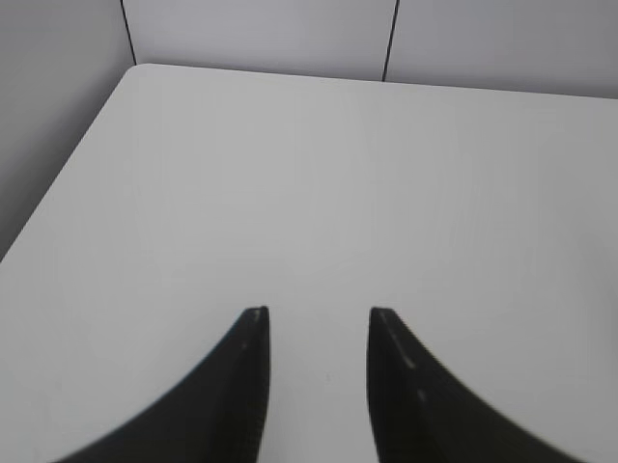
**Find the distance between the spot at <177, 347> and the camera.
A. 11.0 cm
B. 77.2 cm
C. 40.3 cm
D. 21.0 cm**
C. 40.3 cm

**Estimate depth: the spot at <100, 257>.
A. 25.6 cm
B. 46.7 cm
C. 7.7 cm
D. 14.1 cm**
B. 46.7 cm

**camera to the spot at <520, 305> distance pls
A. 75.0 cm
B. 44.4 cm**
B. 44.4 cm

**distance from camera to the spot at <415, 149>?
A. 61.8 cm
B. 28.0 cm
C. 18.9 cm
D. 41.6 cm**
A. 61.8 cm

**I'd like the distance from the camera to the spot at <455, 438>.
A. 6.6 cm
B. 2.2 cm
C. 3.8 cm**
A. 6.6 cm

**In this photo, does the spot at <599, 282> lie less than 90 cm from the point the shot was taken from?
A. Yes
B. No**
A. Yes

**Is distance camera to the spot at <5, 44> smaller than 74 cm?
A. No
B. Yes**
B. Yes

